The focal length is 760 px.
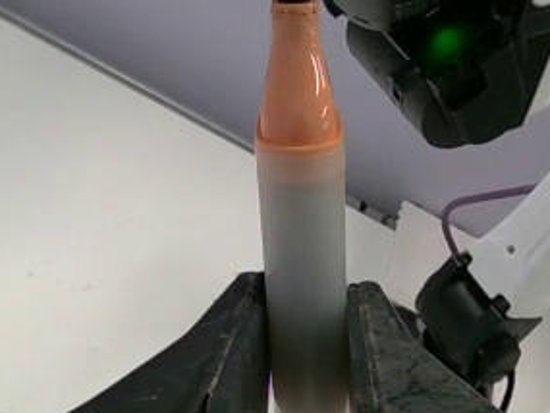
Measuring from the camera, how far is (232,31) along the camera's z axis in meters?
0.851

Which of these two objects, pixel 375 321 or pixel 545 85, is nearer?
pixel 375 321

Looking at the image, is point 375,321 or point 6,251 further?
point 6,251

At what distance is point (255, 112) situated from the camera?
898 mm

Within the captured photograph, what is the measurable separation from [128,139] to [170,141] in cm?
4.9

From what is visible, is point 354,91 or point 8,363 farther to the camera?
point 354,91

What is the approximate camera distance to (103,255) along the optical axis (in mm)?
635

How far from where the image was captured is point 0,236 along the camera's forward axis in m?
0.603

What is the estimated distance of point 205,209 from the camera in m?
0.740

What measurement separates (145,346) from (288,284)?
472mm

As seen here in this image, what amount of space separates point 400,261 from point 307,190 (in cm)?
69.4

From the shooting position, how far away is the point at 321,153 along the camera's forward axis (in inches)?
4.88

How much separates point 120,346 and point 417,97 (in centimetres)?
34.7

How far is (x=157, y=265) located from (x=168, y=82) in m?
0.319

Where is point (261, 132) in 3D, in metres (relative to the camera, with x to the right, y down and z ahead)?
(-0.002, -0.012, 0.126)

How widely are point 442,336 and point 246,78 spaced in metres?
0.420

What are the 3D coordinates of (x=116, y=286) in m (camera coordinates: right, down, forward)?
(-0.125, 0.064, 0.614)

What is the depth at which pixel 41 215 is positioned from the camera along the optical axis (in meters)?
0.640

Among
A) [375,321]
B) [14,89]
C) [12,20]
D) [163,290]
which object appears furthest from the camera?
[12,20]

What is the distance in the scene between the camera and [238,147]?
2.784 ft

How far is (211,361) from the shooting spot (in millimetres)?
100

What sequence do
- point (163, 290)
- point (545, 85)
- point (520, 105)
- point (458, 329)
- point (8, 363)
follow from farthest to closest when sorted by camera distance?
point (163, 290) > point (458, 329) > point (8, 363) > point (545, 85) > point (520, 105)

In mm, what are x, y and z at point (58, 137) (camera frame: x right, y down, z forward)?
(-201, -64, 725)
